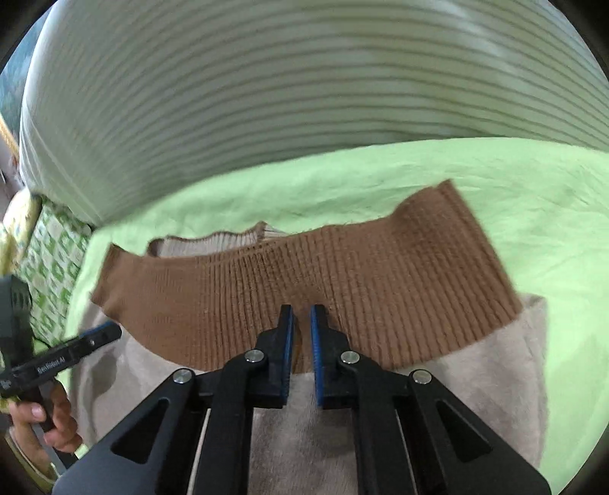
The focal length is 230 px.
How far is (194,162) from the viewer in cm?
16.5

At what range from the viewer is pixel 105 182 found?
20.0cm

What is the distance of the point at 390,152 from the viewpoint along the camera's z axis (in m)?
0.12

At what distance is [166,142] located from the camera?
14.9 centimetres

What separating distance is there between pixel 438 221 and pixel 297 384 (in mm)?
109

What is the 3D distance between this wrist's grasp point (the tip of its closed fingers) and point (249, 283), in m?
0.04

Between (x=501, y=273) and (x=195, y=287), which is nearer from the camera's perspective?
(x=501, y=273)

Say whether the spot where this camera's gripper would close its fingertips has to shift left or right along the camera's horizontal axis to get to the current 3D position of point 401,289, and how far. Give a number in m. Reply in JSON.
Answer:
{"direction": "right", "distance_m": 0.048}

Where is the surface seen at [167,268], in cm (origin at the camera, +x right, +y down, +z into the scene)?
(-11.1, 1.4, 17.2)

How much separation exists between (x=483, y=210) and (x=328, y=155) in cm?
9.9

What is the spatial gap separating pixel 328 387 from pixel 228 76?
0.16 metres

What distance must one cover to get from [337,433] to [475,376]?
0.224ft

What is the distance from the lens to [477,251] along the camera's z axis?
0.10m

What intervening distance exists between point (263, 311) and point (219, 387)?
0.212 feet

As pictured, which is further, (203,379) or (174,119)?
(174,119)

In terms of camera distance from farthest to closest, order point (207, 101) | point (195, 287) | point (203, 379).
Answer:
point (195, 287), point (207, 101), point (203, 379)

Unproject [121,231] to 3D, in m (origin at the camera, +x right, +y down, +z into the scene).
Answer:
(-0.242, -0.028, 0.248)

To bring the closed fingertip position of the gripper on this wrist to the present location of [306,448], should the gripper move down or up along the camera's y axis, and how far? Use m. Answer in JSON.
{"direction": "down", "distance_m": 0.060}

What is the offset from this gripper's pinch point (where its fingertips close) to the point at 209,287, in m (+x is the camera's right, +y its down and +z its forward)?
(-0.063, -0.013, 0.019)

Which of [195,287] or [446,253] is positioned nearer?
[446,253]

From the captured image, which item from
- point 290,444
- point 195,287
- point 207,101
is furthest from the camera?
point 195,287

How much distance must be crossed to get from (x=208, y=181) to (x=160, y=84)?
0.289 ft

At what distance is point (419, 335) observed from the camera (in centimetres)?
9.2

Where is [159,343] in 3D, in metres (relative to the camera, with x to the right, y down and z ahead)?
(-0.107, 0.070, 0.144)

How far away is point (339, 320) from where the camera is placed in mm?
109

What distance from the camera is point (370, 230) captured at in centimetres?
12.2

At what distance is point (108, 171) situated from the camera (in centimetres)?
18.3
